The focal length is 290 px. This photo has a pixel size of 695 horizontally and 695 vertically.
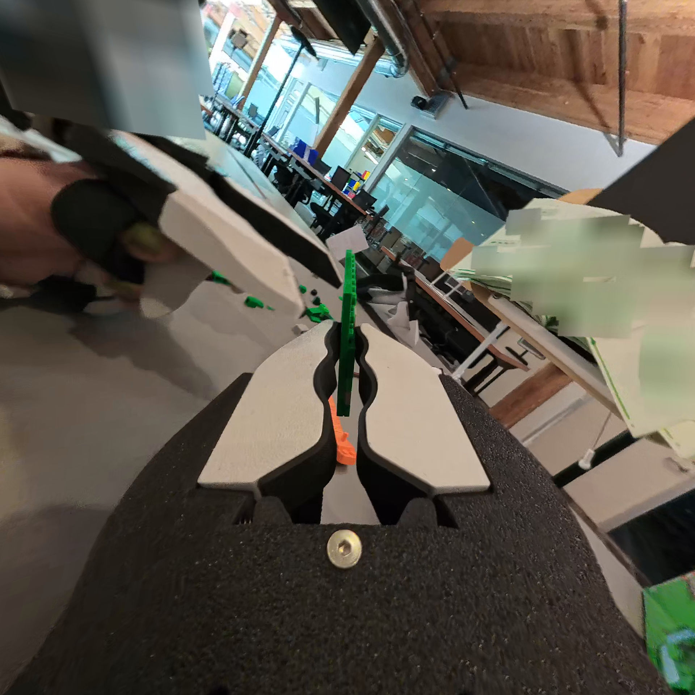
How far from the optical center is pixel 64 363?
14.5 cm

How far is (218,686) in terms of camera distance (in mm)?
36

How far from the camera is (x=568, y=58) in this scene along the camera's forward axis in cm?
326.9

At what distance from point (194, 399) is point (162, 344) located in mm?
48

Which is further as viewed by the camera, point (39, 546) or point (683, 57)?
point (683, 57)

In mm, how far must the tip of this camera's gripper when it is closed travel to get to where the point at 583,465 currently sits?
358

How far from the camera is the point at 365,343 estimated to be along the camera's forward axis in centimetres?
11.1

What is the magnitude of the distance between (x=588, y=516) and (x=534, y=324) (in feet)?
12.182

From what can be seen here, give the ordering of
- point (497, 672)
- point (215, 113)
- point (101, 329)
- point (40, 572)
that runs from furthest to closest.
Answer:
point (215, 113), point (101, 329), point (40, 572), point (497, 672)

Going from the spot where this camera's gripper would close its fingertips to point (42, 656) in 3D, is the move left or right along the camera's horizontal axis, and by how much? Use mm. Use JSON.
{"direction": "left", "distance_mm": 43}

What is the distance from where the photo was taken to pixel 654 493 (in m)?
2.634

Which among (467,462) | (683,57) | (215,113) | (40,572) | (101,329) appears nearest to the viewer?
(467,462)

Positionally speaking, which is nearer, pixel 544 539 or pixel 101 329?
pixel 544 539

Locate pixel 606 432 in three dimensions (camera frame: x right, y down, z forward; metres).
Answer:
(2.593, 0.850, 2.920)

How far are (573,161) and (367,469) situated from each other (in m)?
4.829

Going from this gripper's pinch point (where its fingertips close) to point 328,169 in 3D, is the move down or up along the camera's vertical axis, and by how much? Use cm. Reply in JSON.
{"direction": "up", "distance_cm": 257.1}

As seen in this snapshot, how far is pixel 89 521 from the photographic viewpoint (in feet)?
0.357

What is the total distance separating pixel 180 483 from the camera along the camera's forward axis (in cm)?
6.3

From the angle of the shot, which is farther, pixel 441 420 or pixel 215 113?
pixel 215 113

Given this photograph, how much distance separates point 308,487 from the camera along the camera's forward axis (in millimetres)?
71

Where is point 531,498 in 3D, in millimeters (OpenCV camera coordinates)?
(39, 32, 61)

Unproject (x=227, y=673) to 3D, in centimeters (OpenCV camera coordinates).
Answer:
(-1.5, 4.2, 3.7)

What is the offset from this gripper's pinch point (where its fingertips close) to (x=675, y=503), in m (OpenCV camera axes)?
(2.915, 1.394, 2.447)

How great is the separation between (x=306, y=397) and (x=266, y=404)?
0.011m

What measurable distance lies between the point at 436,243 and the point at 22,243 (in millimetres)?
5052

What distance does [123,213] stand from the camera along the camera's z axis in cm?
10.4

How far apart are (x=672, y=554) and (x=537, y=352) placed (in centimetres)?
216.9
